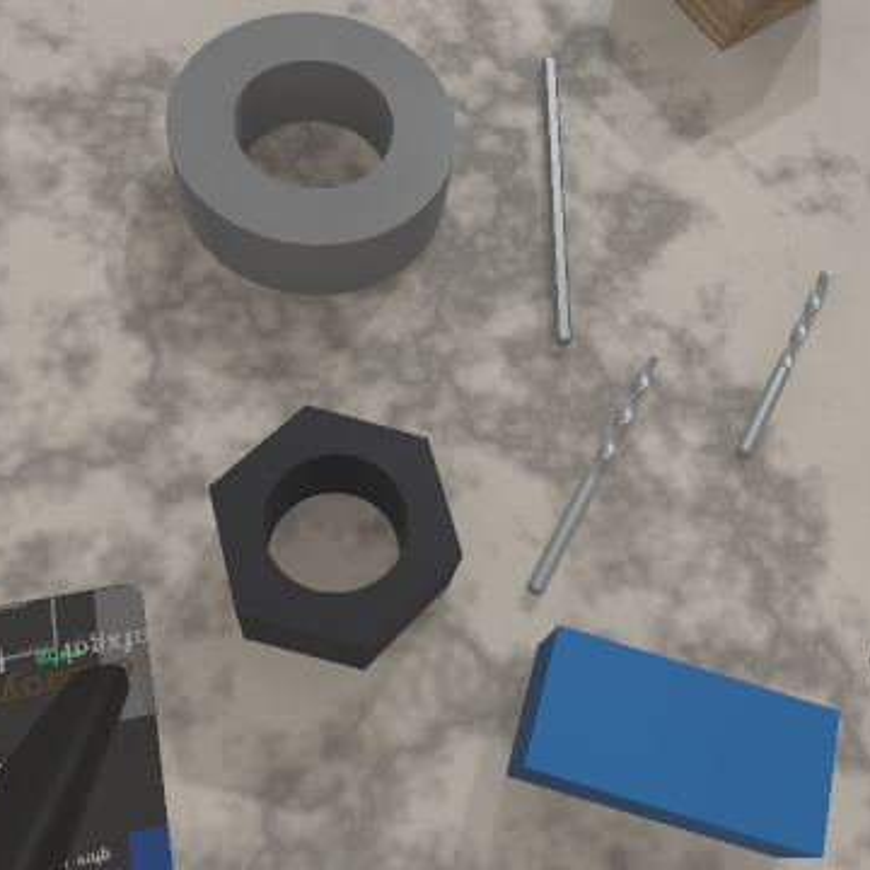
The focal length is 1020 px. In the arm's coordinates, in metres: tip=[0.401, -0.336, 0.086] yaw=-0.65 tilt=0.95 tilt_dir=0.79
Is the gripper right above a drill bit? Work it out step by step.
Drill bit: at (588, 486)
Where the gripper would land if it went straight down: (461, 705)
Error right in the image ~ 0.026 m
Error up in the image ~ 0.041 m
Image right, in the arm's axes = (cos(yaw), sin(yaw)) = (cos(-0.65), sin(-0.65)) = (0.796, -0.605)
Image up, in the arm's axes = (-sin(yaw), cos(yaw)) = (0.605, 0.796)
Move = error right * image right + error up * image up = 0.026 * (0.796, -0.605) + 0.041 * (0.605, 0.796) = (0.046, 0.017) m
New position = tip + move = (0.401, -0.336) + (0.046, 0.017) = (0.447, -0.319) m
Length of the move = sqrt(0.046**2 + 0.017**2) = 0.049 m
Lined up (within 0.02 m)? 0.049 >= 0.02, so no
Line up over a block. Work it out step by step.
Block: at (677, 745)
Where the gripper would land if it went straight down: (461, 705)
Error right in the image ~ 0.034 m
Error up in the image ~ -0.010 m
Image right, in the arm's axes = (cos(yaw), sin(yaw)) = (cos(-0.65), sin(-0.65)) = (0.796, -0.605)
Image up, in the arm's axes = (-sin(yaw), cos(yaw)) = (0.605, 0.796)
Move = error right * image right + error up * image up = 0.034 * (0.796, -0.605) + (-0.010) * (0.605, 0.796) = (0.021, -0.029) m
New position = tip + move = (0.401, -0.336) + (0.021, -0.029) = (0.422, -0.365) m
Length of the move = sqrt(0.021**2 + (-0.029)**2) = 0.036 m
Lined up before moving (within 0.02 m)? 0.036 >= 0.02, so no
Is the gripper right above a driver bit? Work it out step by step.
Driver bit: at (557, 204)
Where the gripper would land if it went straight down: (461, 705)
Error right in the image ~ 0.024 m
Error up in the image ~ 0.107 m
Image right, in the arm's axes = (cos(yaw), sin(yaw)) = (cos(-0.65), sin(-0.65)) = (0.796, -0.605)
Image up, in the arm's axes = (-sin(yaw), cos(yaw)) = (0.605, 0.796)
Move = error right * image right + error up * image up = 0.024 * (0.796, -0.605) + 0.107 * (0.605, 0.796) = (0.084, 0.071) m
New position = tip + move = (0.401, -0.336) + (0.084, 0.071) = (0.485, -0.265) m
Length of the move = sqrt(0.084**2 + 0.071**2) = 0.110 m
Lined up (within 0.02 m)? 0.110 >= 0.02, so no
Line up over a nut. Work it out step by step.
Nut: at (349, 470)
Where the gripper would land if it went straight down: (461, 705)
Error right in the image ~ -0.020 m
Error up in the image ~ 0.040 m
Image right, in the arm's axes = (cos(yaw), sin(yaw)) = (cos(-0.65), sin(-0.65)) = (0.796, -0.605)
Image up, in the arm's axes = (-sin(yaw), cos(yaw)) = (0.605, 0.796)
Move = error right * image right + error up * image up = -0.020 * (0.796, -0.605) + 0.040 * (0.605, 0.796) = (0.008, 0.044) m
New position = tip + move = (0.401, -0.336) + (0.008, 0.044) = (0.409, -0.292) m
Length of the move = sqrt(0.008**2 + 0.044**2) = 0.045 m
Lined up before moving (within 0.02 m)? 0.045 >= 0.02, so no
